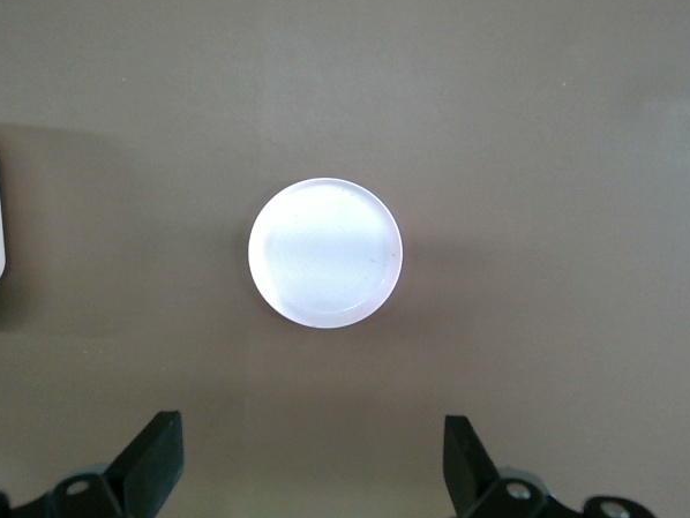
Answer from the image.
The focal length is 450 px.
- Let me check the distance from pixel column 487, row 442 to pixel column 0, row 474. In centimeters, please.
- approx. 68.1 cm
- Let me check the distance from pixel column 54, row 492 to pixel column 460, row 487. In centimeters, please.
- approx. 10.6 cm
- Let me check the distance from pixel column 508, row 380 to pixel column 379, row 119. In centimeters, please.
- approx. 38.0 cm
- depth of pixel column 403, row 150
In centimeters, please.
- approx. 53.2 cm
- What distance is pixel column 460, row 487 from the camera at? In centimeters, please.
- approx. 12.8 cm
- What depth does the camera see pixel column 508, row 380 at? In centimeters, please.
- approx. 59.7 cm
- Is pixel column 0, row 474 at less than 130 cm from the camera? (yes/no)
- yes
